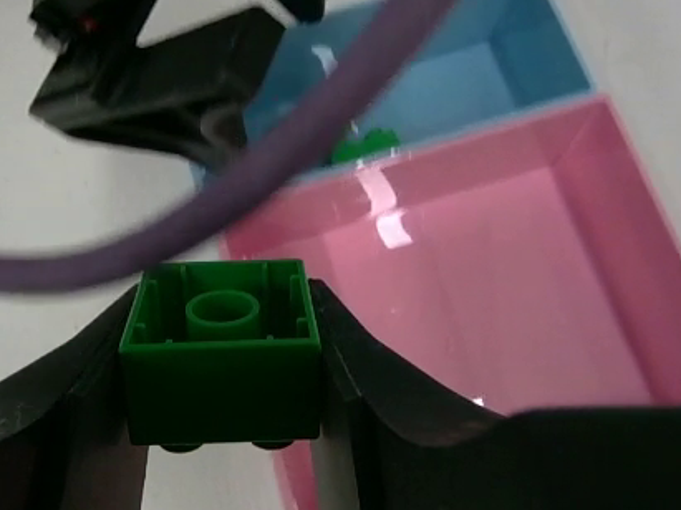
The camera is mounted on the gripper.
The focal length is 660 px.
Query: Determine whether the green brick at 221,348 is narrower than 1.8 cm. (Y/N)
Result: N
